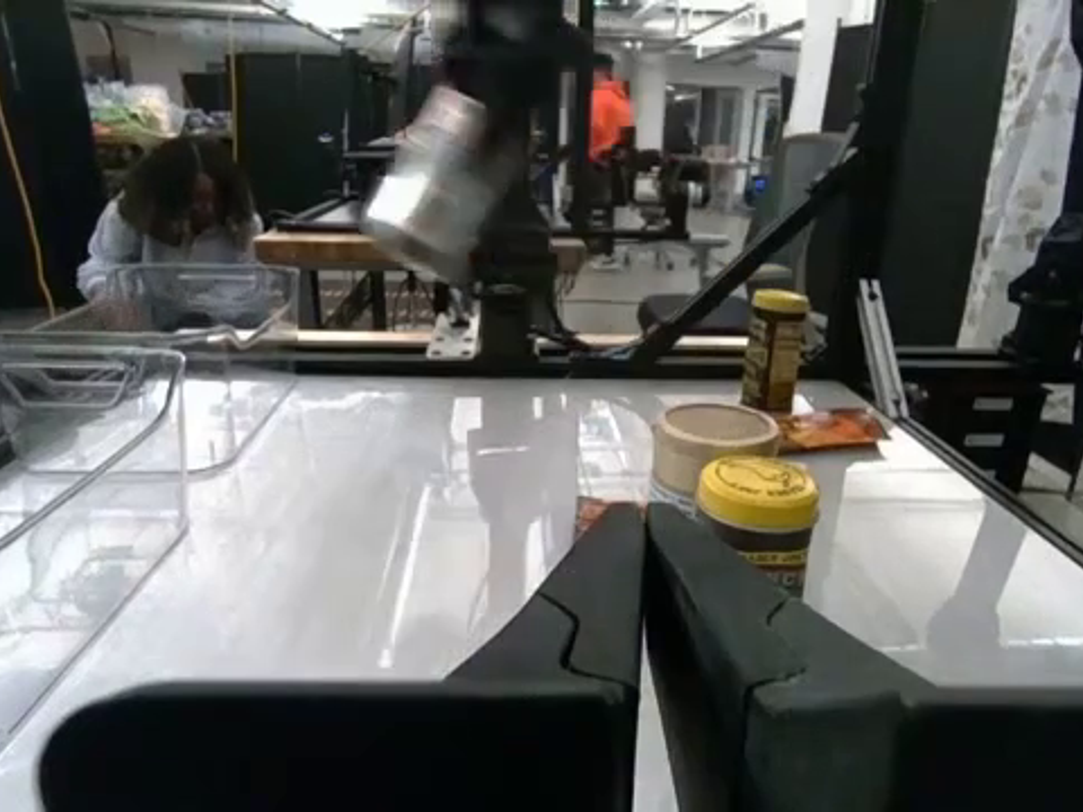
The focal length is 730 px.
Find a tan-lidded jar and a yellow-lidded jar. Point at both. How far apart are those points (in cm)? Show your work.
Tan-lidded jar: pixel (702, 431), depth ≈ 34.9 cm
Yellow-lidded jar: pixel (759, 495), depth ≈ 28.3 cm
Gap across the image ≈ 2.5 cm
Depth gap = 34.9 - 28.3 = 6.6 cm
Distance = √(gap across the image² + depth gap²) = √(2.5² + 6.6²) = 7.1 cm
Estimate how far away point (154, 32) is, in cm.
395.4
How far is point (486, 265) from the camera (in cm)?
70.7
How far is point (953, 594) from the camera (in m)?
0.41
